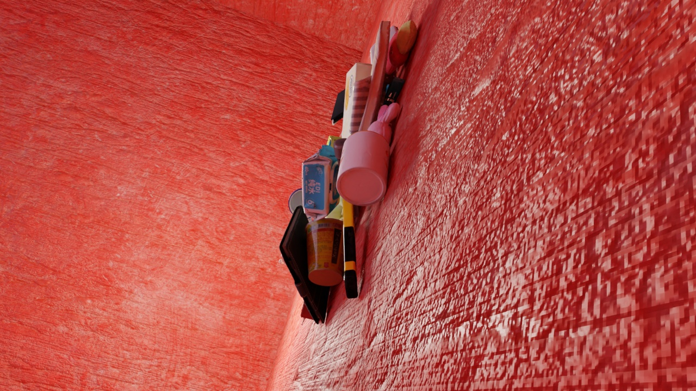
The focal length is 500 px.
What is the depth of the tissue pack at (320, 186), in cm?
100.2
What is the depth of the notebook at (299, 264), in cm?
106.6
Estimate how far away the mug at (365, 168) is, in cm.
82.4
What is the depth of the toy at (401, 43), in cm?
102.8
